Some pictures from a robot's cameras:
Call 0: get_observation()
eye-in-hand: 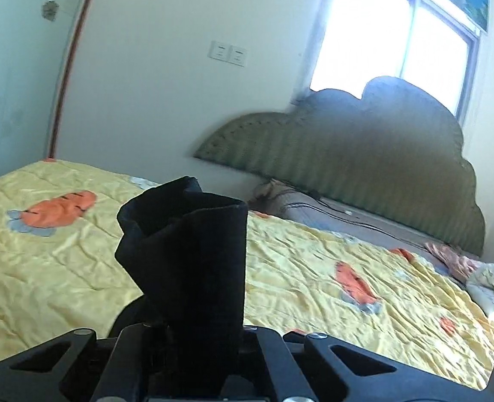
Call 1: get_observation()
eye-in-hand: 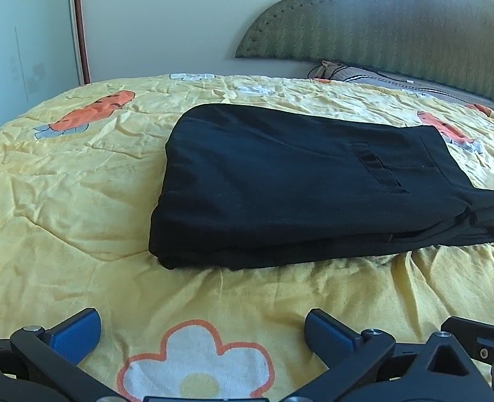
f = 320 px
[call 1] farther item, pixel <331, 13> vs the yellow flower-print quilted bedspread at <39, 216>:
pixel <331, 13>
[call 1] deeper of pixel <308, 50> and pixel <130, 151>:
pixel <308, 50>
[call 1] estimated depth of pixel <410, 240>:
0.2 m
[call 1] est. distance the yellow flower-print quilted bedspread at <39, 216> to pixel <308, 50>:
1.4 m
